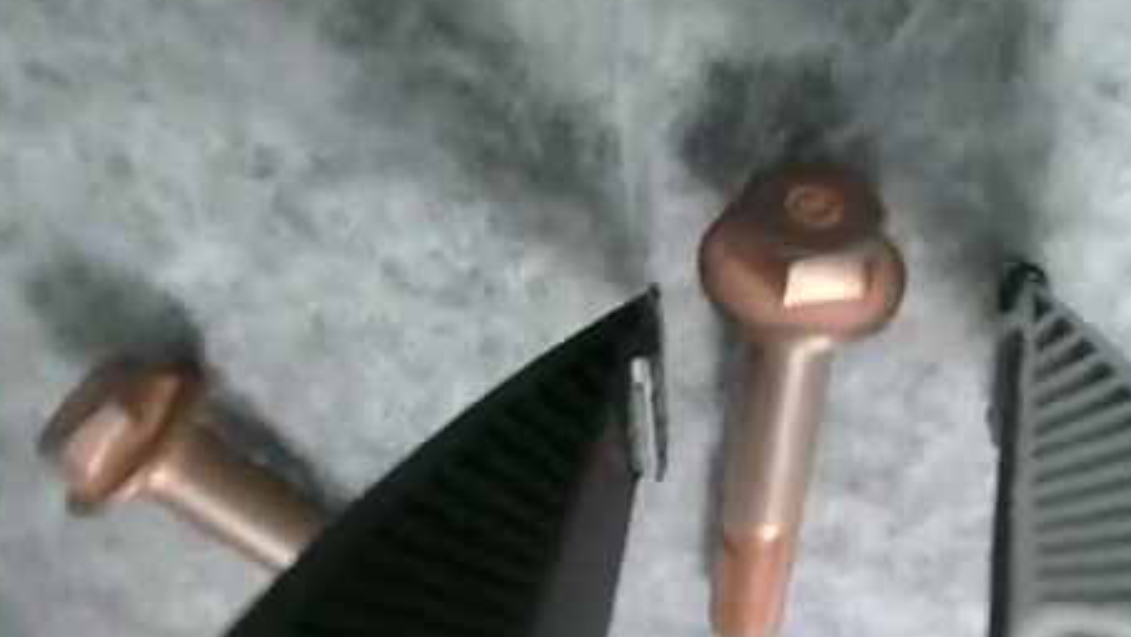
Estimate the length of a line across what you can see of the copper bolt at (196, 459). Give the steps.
True span ≈ 2.7 cm
Edges: (50, 419), (288, 485)
Apparent span = sqrt((288 - 50)^2 + (485 - 419)^2) = 247 px
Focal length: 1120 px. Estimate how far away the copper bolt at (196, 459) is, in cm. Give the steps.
Distance from the camera = focal length * true span / apparent span = 1120 * 2.7 / 247 = 12.2 cm
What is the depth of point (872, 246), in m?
0.101
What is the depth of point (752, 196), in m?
0.107
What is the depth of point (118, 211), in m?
0.121
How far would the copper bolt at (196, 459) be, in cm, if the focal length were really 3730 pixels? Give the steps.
Distance from the camera = focal length * true span / apparent span = 3730 * 2.7 / 247 = 40.8 cm
